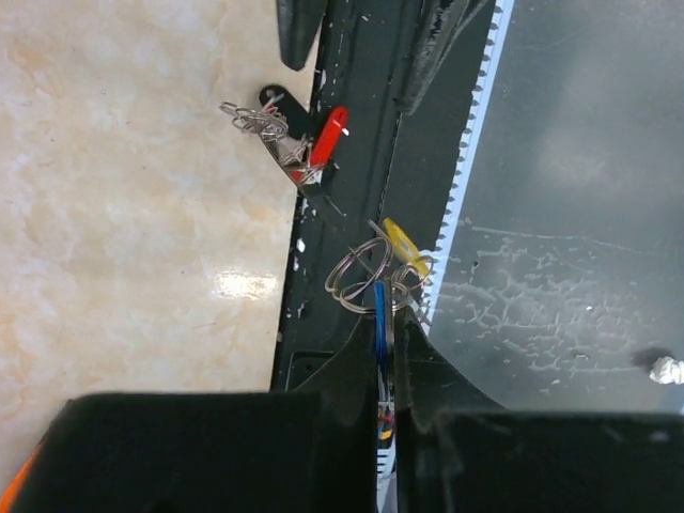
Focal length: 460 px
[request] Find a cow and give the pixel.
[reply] can't see any cow
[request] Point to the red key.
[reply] [328, 136]
